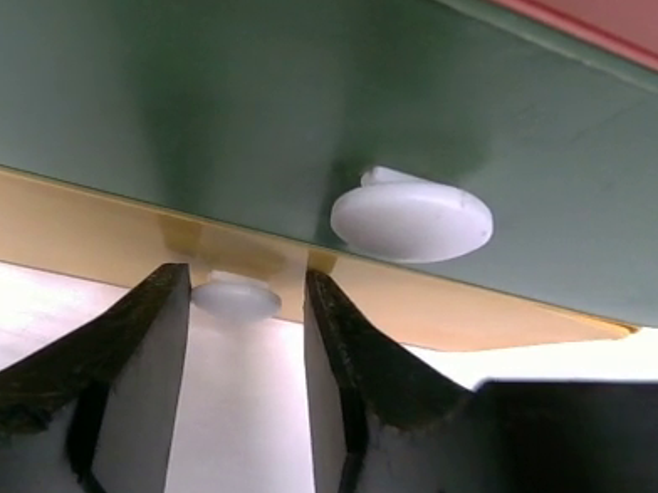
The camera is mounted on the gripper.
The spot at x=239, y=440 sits nineteen centimetres from the camera.
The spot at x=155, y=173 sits eleven centimetres from the camera.
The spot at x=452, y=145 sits nine centimetres from the camera.
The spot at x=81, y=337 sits ten centimetres from the camera.
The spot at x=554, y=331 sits eighteen centimetres from the camera.
